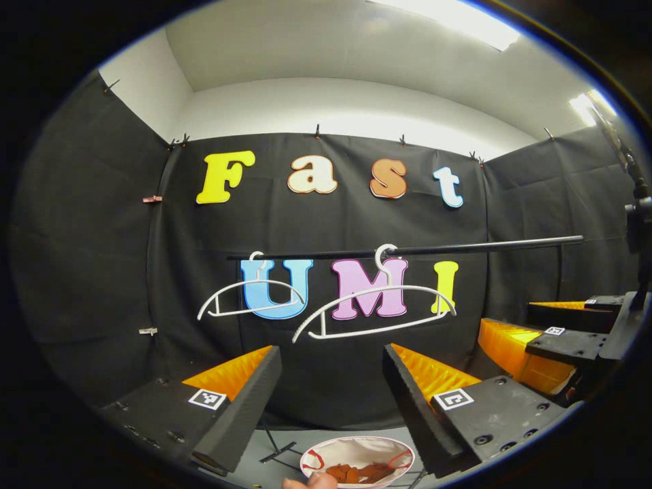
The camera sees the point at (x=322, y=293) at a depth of 36 in.
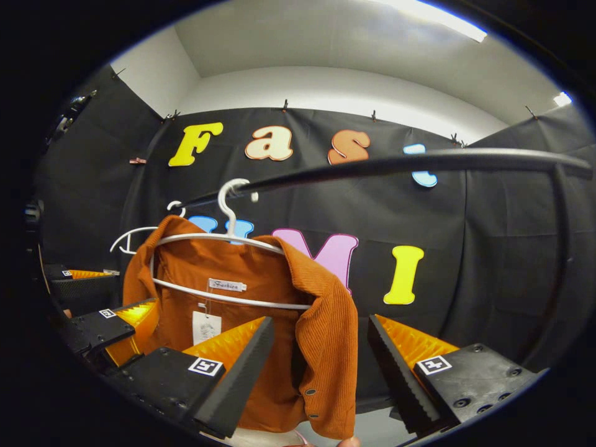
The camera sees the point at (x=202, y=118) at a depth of 36 in.
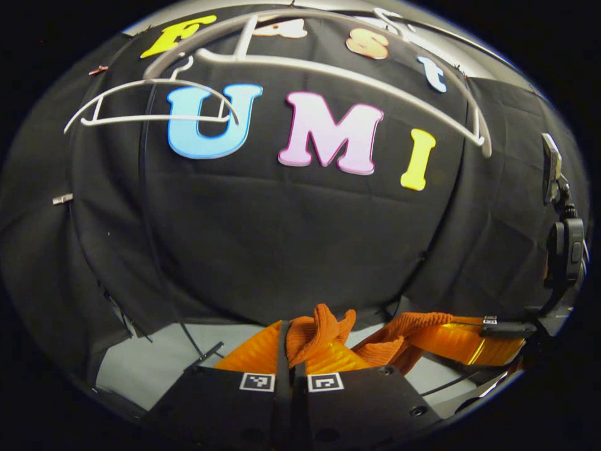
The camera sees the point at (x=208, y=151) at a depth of 21 in.
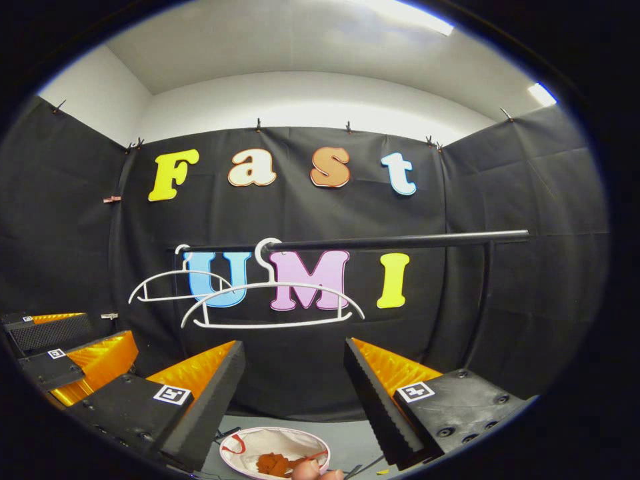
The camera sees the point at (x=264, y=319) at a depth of 32 in.
